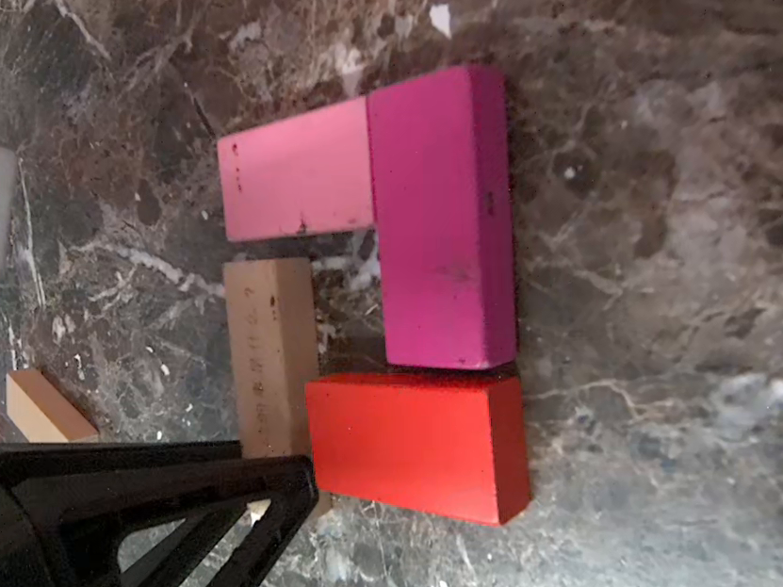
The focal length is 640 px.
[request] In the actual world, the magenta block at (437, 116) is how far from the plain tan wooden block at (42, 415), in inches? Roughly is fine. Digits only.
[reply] 10
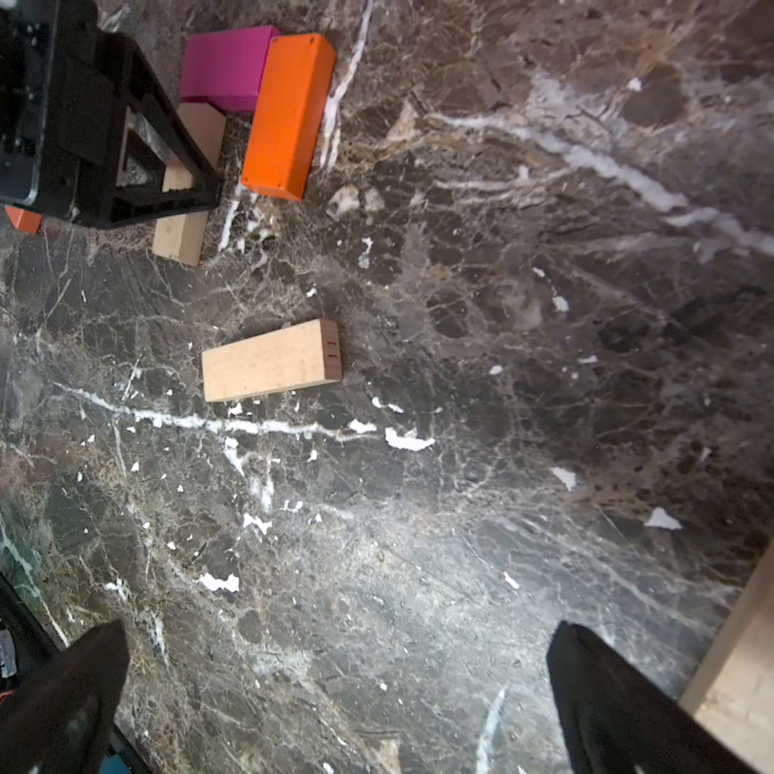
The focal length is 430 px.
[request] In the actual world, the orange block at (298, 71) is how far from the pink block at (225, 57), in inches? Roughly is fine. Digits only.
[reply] 2
